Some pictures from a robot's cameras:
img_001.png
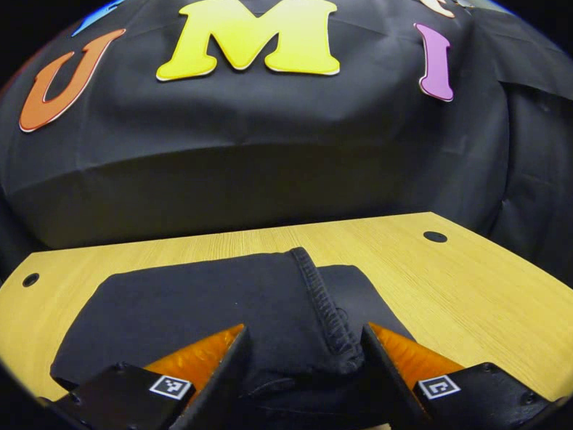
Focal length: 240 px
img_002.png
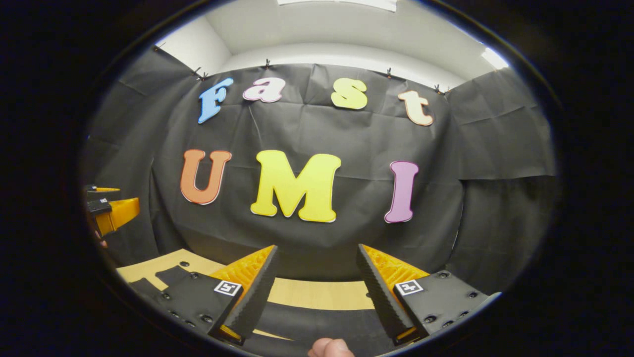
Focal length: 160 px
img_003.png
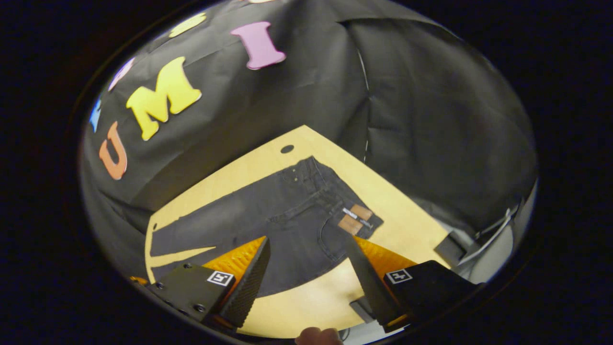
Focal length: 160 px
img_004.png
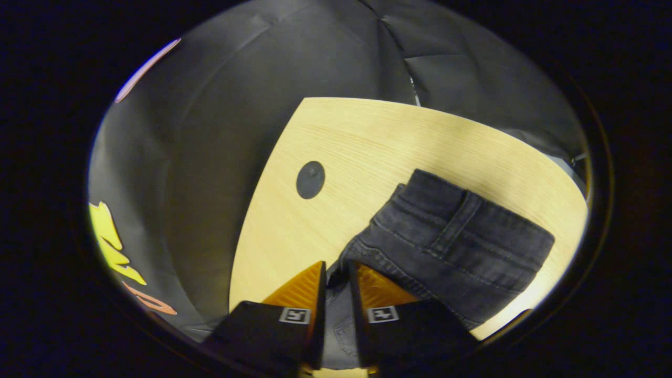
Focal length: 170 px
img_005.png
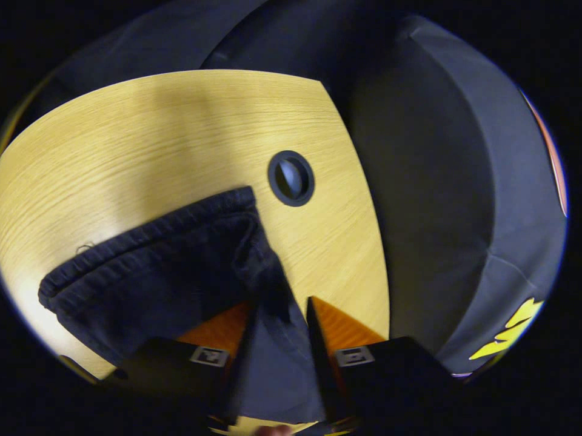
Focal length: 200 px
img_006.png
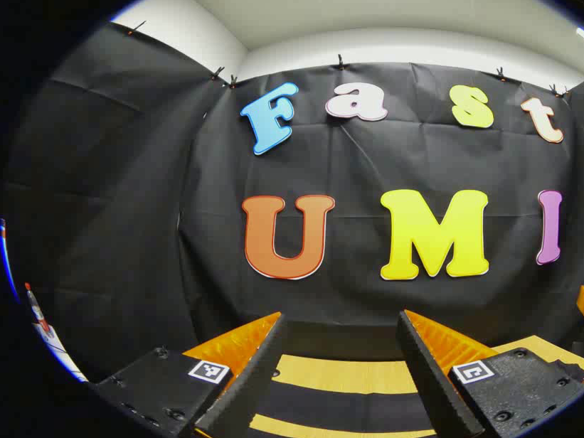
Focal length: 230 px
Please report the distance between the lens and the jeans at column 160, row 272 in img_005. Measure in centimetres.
Depth: 10.7cm.

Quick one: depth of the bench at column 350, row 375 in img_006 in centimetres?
Its depth is about 53.1cm.

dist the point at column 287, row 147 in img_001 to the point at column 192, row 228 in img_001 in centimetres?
I'd say 22.3cm.

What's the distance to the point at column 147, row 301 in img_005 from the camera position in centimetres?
Approximately 9.6cm.

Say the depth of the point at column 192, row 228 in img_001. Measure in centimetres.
It's 37.8cm away.

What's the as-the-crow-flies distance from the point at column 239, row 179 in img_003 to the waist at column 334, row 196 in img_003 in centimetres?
Roughly 34.4cm in a straight line.

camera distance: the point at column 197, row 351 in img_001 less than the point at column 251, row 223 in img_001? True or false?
True.

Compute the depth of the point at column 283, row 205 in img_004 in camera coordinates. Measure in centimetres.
The depth is 26.9cm.

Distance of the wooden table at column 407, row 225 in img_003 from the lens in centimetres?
That's 22.5cm.

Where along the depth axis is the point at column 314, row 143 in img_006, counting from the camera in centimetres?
75.9cm from the camera.

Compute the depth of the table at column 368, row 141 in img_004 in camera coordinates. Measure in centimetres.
Close to 18.9cm.

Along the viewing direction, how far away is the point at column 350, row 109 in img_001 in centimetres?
37.7cm.

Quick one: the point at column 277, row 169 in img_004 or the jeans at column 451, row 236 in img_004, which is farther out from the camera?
The point at column 277, row 169 in img_004 is further away.

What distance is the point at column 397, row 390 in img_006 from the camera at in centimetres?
Roughly 40.9cm.

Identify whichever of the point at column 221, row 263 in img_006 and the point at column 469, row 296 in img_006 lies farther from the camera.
The point at column 221, row 263 in img_006.

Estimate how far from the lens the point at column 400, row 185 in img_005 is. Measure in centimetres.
About 26.1cm.

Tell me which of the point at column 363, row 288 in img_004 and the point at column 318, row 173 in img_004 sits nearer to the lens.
The nearer one is the point at column 363, row 288 in img_004.

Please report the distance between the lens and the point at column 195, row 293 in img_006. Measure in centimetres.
I'd estimate 80.7cm.

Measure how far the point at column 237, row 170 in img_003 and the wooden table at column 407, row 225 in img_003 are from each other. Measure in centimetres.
Best guess: 56.7cm.

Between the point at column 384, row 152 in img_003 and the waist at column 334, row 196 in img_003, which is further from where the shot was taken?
That's the point at column 384, row 152 in img_003.

